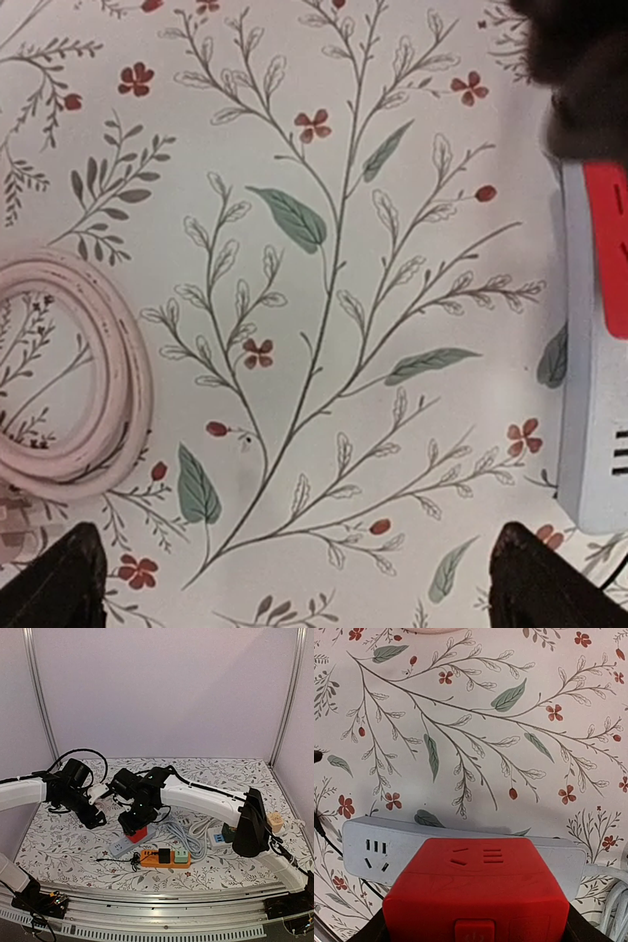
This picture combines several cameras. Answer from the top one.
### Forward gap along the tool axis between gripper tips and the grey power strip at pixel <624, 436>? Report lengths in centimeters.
Around 4.9 cm forward.

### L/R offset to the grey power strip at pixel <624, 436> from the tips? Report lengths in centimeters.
For the grey power strip at pixel <624, 436>: 10.6 cm to the right.

